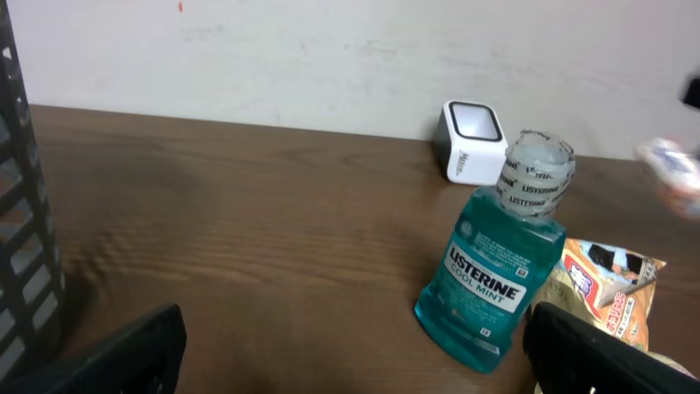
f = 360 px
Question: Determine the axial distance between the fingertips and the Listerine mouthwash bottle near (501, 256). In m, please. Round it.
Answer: The Listerine mouthwash bottle near (501, 256) is 0.11 metres ahead.

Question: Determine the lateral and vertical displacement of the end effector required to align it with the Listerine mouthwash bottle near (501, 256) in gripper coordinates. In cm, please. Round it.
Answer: Aligning the claw with the Listerine mouthwash bottle near (501, 256) in the gripper's own frame takes 9 centimetres right and 6 centimetres down.

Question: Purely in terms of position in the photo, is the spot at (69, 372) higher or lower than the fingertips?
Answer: The spot at (69, 372) is lower in the photo.

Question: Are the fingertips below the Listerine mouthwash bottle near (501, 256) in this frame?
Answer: Yes.

